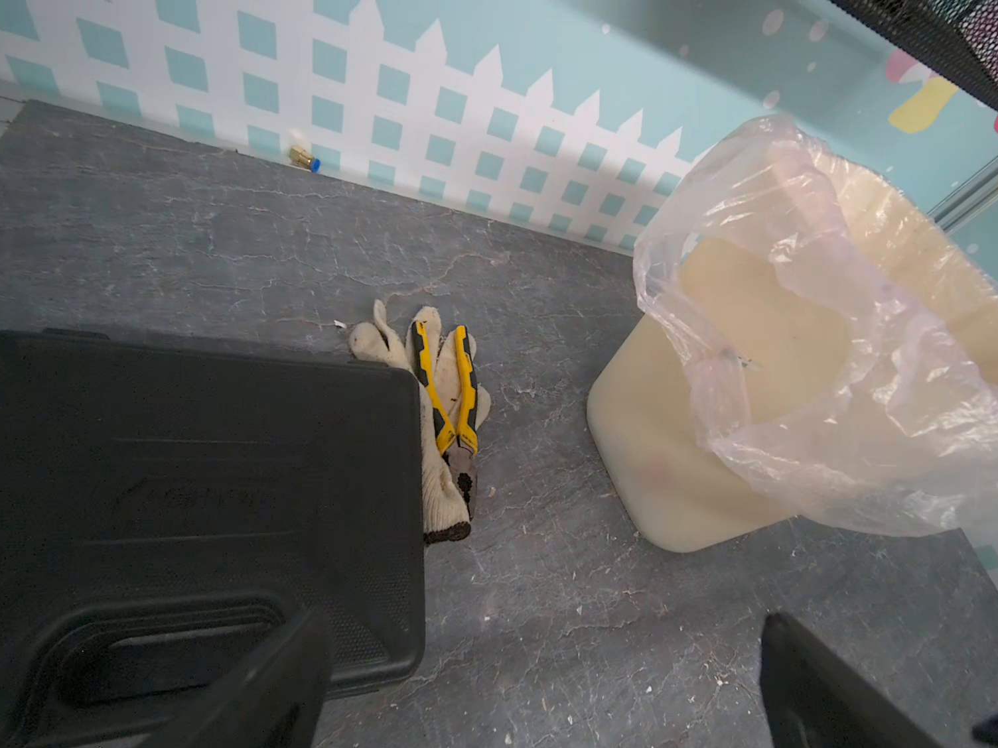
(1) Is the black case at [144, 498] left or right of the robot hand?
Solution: left
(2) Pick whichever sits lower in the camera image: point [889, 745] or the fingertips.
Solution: point [889, 745]
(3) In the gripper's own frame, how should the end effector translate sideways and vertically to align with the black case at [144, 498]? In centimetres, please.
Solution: left: 19.9 centimeters, then down: 5.9 centimeters
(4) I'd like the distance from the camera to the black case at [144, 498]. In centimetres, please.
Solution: 22.2 centimeters
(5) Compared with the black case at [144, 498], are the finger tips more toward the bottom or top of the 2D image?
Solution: bottom
